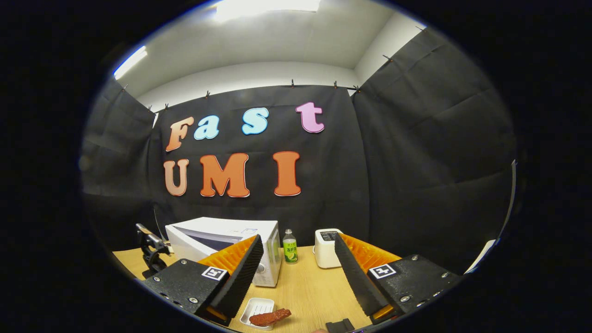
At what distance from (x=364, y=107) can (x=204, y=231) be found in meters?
1.302

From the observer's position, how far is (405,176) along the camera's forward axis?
2.036 feet

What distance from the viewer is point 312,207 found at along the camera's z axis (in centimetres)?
84.0

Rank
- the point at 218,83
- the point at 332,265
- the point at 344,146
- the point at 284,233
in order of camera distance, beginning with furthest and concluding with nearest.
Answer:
the point at 218,83 > the point at 344,146 > the point at 284,233 > the point at 332,265

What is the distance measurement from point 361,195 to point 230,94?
1.289 metres

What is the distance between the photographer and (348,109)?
99.0 centimetres

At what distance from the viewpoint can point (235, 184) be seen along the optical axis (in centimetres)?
82.8

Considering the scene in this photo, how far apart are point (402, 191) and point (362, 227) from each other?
371 mm

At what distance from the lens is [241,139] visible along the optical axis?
34.84 inches

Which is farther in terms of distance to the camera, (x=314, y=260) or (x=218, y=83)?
(x=218, y=83)

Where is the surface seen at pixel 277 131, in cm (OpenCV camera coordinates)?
(-12.7, -28.2, 91.4)

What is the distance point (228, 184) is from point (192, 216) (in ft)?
1.273

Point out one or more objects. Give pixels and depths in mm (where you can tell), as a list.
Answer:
- microwave (222, 238): 376 mm
- food (270, 317)
- white appliance (327, 247): 468 mm
- green-labelled bottle (289, 247): 549 mm

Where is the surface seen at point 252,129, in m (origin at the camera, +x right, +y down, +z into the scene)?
(-0.294, -0.302, 0.904)

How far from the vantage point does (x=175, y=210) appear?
74.8cm

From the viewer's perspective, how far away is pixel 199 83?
1493 millimetres

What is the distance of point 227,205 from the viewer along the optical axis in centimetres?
80.0

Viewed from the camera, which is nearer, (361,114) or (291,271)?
(291,271)
